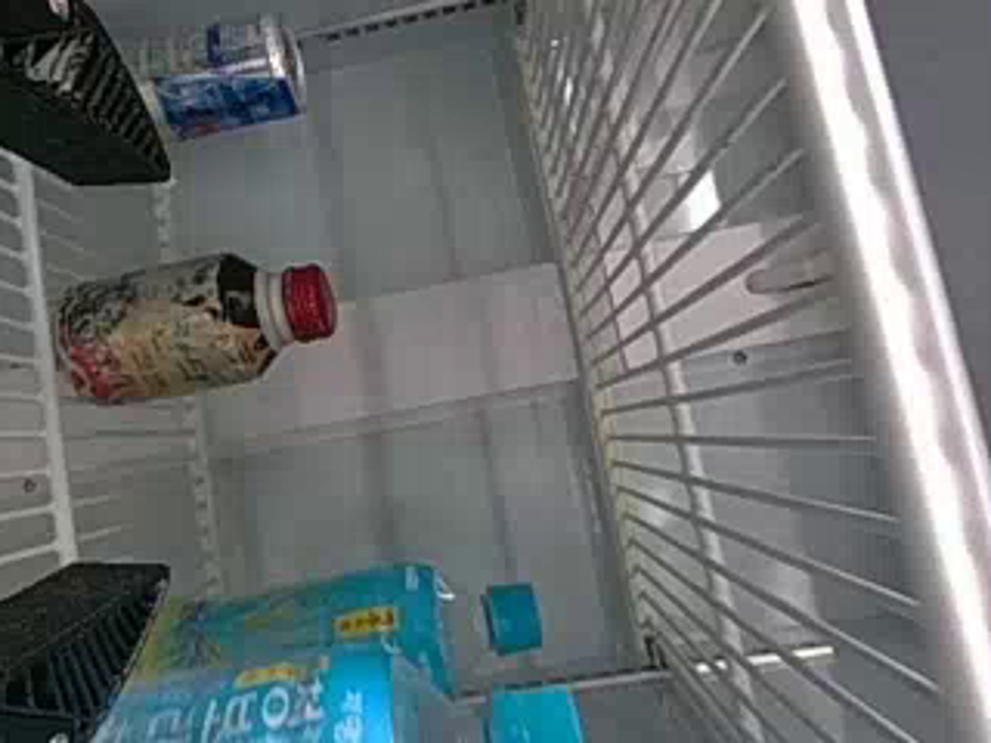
5cm wide hole, the bottle pass or not
A. Yes
B. No
B
I'm curious how long the bottle is.
A. 49cm
B. 26cm
C. 7cm
D. 13cm
D
Depth reading at the bottle?
A. 124cm
B. 32cm
C. 63cm
B
